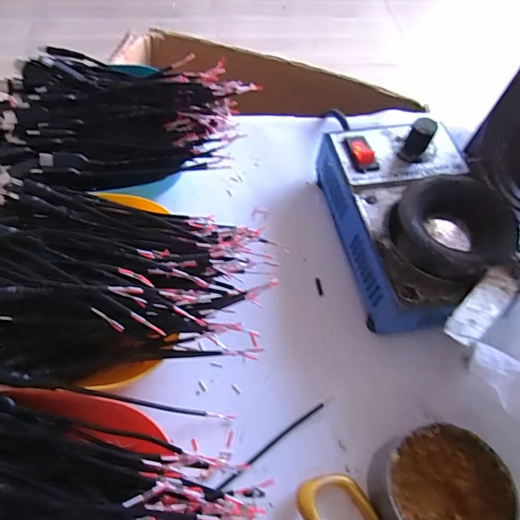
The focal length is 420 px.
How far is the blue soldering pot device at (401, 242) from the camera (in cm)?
27.5
